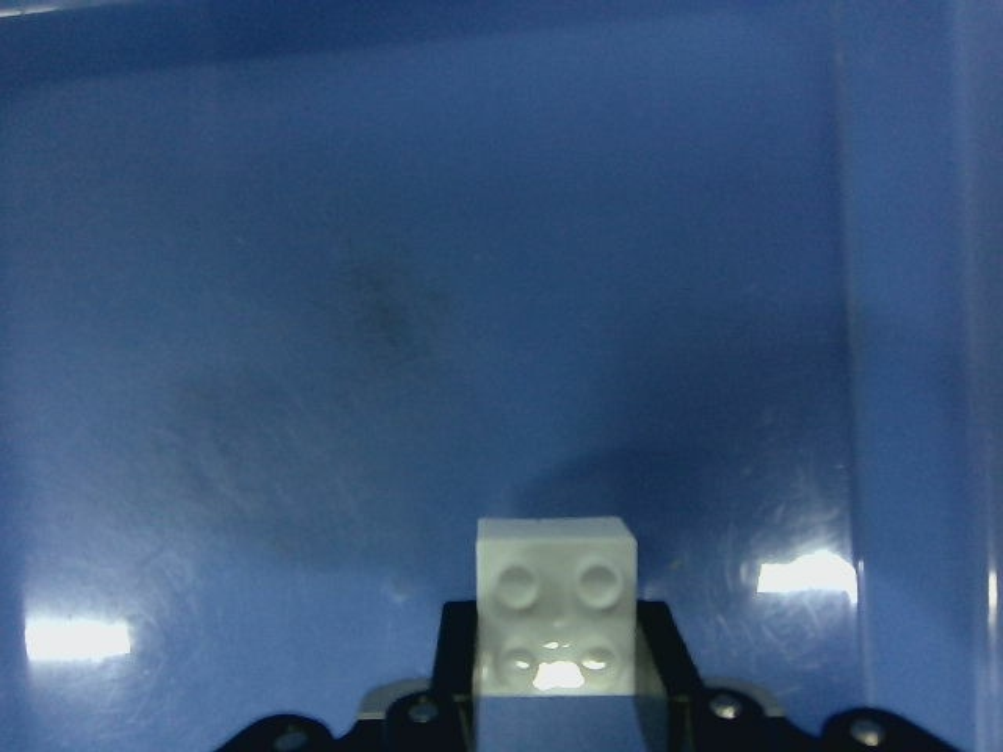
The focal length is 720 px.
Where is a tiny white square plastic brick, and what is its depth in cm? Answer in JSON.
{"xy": [555, 578], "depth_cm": 14.8}
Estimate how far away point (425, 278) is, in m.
0.17
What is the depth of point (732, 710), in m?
0.11
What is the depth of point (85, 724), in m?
0.18
